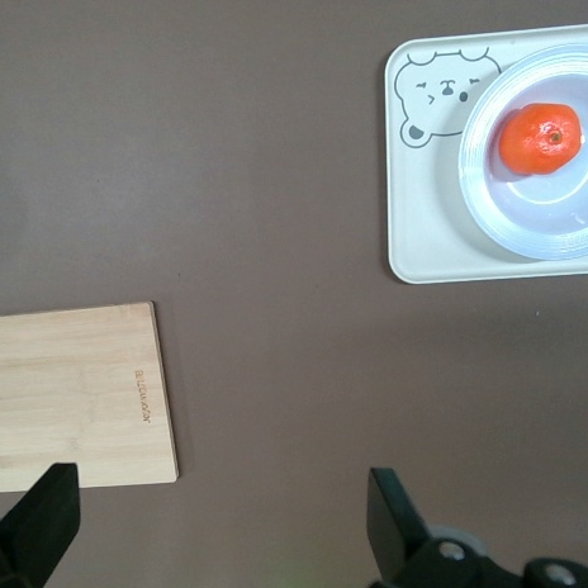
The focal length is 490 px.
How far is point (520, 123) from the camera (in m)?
0.510
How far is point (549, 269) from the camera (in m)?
0.569
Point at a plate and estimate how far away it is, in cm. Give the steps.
Pixel: (564, 214)
Endpoints: (557, 46), (557, 259)
Size in the image = 259 − 46 = 213 px
Actual size ≈ 22.9 cm
Depth = focal length × actual size ÷ size in the image = 490 × 22.9 ÷ 213 = 52.7 cm
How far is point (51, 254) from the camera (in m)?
0.603
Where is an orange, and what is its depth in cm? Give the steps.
Pixel: (543, 138)
Endpoints: (540, 103), (540, 174)
Size in the image = 174 − 103 = 71 px
Actual size ≈ 7.1 cm
Depth = focal length × actual size ÷ size in the image = 490 × 7.1 ÷ 71 = 49.0 cm
